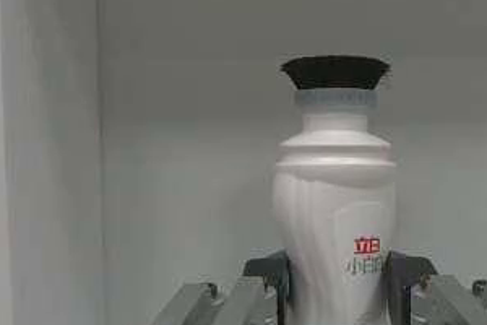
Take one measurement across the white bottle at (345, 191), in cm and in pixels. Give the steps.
True size ≈ 3.8 cm
Edges: (273, 191), (395, 191)
Size in pixels = 395 − 273 = 122 px
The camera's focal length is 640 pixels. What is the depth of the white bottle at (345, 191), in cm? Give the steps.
Distance from the camera = focal length × true size ÷ size in pixels = 640 × 3.8 ÷ 122 = 19.9 cm
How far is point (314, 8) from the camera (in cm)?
26.8
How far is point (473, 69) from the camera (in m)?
0.27
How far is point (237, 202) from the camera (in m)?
0.27
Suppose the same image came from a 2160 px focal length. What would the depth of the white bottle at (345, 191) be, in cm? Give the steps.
Distance from the camera = focal length × true size ÷ size in pixels = 2160 × 3.8 ÷ 122 = 67.3 cm
